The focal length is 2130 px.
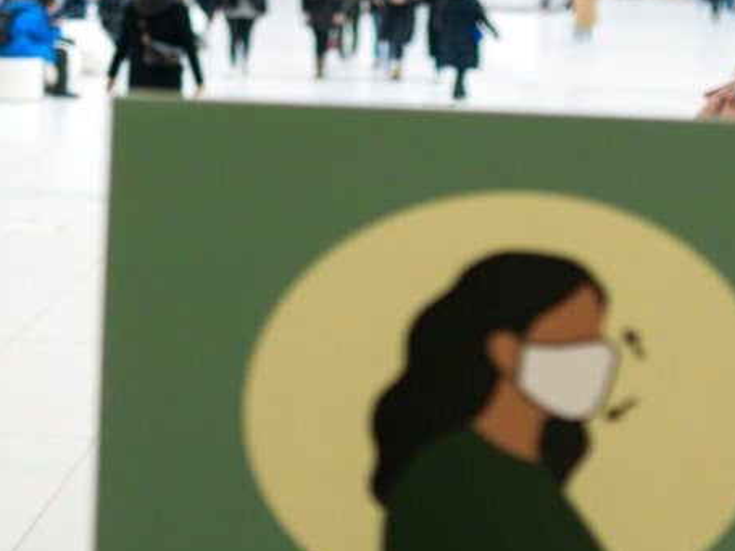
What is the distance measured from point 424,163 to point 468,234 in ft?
0.25

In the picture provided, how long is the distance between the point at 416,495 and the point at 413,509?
0.01 m

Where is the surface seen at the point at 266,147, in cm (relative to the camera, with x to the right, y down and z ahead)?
(-9, -12, 194)

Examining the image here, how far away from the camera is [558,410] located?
1.96 m

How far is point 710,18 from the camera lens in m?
50.6

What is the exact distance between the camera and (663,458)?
197 centimetres

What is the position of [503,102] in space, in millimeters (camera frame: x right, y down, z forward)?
(1435, -1826, 22424)

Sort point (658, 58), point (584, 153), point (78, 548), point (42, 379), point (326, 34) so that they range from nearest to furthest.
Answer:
1. point (584, 153)
2. point (78, 548)
3. point (42, 379)
4. point (326, 34)
5. point (658, 58)

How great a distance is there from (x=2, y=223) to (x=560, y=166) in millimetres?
10571

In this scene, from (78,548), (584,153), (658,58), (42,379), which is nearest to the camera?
(584,153)

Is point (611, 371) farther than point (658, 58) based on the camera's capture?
No

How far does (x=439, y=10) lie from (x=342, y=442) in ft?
67.8

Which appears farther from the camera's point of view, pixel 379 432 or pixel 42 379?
pixel 42 379

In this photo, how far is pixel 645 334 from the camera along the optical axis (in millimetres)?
1947

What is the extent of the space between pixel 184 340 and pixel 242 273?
3.2 inches

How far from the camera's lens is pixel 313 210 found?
1.94m

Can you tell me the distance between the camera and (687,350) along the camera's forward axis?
1.95m

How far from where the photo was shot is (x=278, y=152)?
1.94m

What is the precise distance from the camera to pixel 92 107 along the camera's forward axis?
20.8 m

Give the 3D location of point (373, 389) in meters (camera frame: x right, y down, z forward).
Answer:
(0.01, 0.10, 1.96)

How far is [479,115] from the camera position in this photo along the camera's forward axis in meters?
1.92

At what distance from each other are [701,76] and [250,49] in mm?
6446

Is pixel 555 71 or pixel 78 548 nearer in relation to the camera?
pixel 78 548
